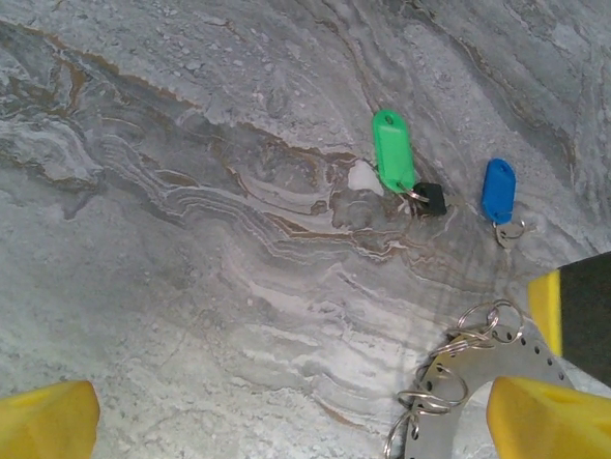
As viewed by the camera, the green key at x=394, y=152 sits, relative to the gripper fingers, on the right.
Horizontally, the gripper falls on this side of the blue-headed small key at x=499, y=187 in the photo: left
